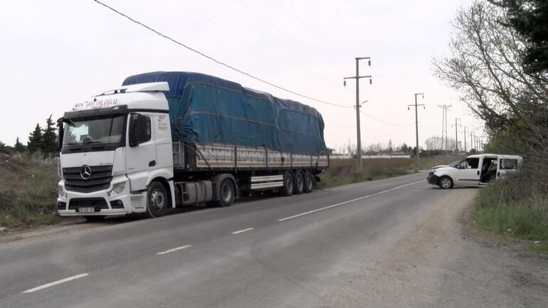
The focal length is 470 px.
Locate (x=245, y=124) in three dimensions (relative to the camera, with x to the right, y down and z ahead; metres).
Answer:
(-1.13, -1.14, 18.52)

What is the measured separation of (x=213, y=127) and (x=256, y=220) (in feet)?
15.0

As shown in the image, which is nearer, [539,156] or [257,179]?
[539,156]

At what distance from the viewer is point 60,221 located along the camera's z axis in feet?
44.3

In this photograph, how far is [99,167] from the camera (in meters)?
12.5

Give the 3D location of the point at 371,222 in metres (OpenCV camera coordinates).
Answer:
(2.60, 1.81, 12.54)

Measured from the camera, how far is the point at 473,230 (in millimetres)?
10867

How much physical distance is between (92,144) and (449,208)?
11.6m

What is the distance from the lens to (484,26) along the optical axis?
16922mm

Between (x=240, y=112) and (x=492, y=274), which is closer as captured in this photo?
(x=492, y=274)

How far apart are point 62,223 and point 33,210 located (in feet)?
4.05

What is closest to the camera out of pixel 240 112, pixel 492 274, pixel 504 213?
pixel 492 274

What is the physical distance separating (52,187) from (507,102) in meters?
16.1

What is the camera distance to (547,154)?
11203 mm

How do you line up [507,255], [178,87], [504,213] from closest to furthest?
[507,255]
[504,213]
[178,87]

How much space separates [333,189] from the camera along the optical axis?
28.9 meters

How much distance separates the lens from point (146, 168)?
43.9 ft

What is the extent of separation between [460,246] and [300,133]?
601 inches

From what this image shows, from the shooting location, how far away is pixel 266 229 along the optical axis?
11141 millimetres

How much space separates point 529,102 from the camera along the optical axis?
14.3m

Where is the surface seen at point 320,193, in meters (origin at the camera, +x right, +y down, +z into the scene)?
(2.41, 2.06, 24.42)

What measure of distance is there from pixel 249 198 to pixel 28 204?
10.5 metres

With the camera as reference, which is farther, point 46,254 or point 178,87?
point 178,87
